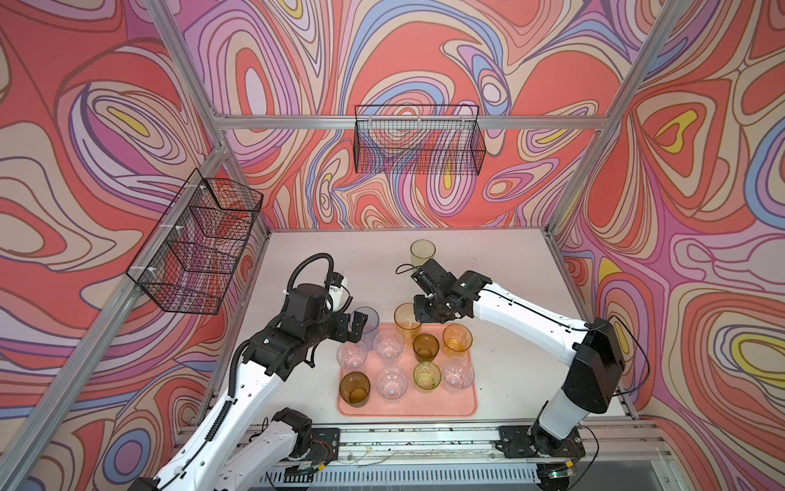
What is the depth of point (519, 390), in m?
0.838
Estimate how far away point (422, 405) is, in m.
0.813
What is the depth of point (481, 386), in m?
0.841
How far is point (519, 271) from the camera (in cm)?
110.1
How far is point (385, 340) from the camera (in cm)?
87.6
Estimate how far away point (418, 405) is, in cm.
81.5
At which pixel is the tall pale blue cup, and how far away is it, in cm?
(368, 338), 84.9 cm
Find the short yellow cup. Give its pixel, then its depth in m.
(456, 339), 0.921 m
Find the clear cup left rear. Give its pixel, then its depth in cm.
(352, 356), 88.4 cm
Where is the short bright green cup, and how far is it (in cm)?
(427, 375), 85.1 cm
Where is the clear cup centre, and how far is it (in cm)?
(458, 373), 85.4 cm
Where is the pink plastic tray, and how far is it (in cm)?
(397, 379), 83.1 cm
